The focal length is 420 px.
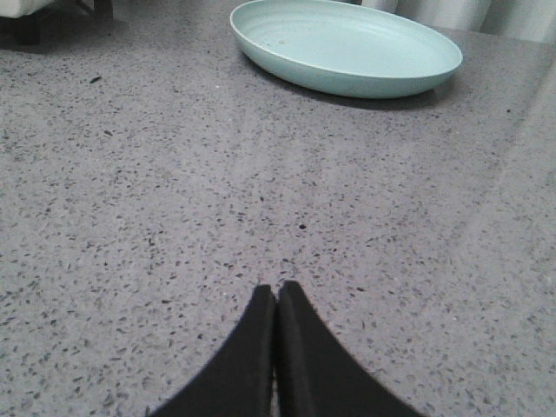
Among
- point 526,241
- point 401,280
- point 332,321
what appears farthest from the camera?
point 526,241

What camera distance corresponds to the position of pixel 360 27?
44.5cm

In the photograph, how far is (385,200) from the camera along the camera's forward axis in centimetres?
23.0

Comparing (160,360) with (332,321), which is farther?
(332,321)

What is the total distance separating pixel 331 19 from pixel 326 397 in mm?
445

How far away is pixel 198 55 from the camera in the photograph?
1.178ft

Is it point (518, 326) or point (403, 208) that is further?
point (403, 208)

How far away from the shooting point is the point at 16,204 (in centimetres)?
19.0

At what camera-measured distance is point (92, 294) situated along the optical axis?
0.521ft

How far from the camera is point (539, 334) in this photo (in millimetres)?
171

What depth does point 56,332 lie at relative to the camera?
0.145 metres

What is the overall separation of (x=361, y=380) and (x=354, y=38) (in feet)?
1.370

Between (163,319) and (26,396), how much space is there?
0.046 m

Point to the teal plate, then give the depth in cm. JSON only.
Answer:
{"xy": [347, 44], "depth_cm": 41.7}

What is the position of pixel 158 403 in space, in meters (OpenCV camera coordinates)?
(-0.038, 0.063, 0.131)

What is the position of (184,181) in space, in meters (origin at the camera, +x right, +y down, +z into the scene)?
(-0.050, -0.009, 0.220)

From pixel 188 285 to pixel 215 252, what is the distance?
0.068ft

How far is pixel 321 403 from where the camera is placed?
0.207 feet
